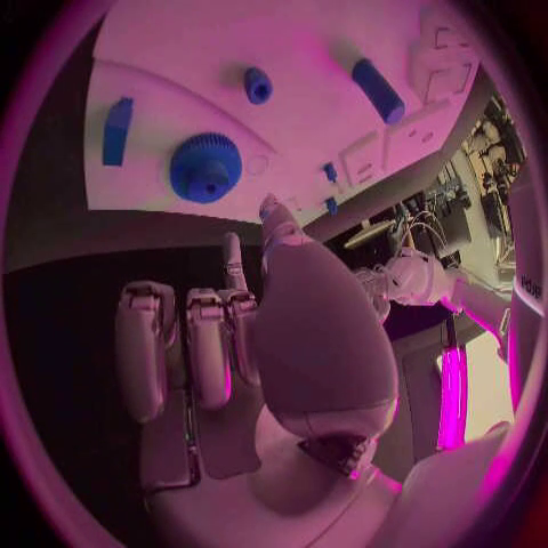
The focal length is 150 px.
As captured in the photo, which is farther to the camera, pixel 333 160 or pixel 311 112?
pixel 333 160

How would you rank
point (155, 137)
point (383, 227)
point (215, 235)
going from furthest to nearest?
point (383, 227), point (215, 235), point (155, 137)

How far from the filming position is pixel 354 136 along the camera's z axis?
13.2 centimetres

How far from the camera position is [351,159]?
164 millimetres

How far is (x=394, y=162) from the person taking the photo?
193 millimetres

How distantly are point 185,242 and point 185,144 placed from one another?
15.3 cm

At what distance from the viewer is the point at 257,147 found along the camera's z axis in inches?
4.74

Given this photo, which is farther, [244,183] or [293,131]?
[244,183]

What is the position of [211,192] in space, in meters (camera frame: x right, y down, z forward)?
(-0.050, -0.056, 0.120)

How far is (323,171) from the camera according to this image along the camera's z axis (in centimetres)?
18.8

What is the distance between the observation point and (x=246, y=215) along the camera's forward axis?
8.81 inches

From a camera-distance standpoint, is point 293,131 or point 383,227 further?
point 383,227

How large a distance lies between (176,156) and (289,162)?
0.374ft

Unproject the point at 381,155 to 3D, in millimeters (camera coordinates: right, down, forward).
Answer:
(171, -144, 170)

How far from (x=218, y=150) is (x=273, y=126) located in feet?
0.146

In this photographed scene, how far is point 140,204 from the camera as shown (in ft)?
0.362

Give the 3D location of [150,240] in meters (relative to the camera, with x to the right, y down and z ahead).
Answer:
(-0.155, -0.035, 0.163)

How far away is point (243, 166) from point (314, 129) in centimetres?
7.2

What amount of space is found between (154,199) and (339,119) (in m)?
0.182

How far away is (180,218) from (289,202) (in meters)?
0.163

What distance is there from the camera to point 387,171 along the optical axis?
0.728 feet

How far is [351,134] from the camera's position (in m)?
0.127

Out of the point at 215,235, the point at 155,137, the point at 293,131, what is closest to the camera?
the point at 155,137
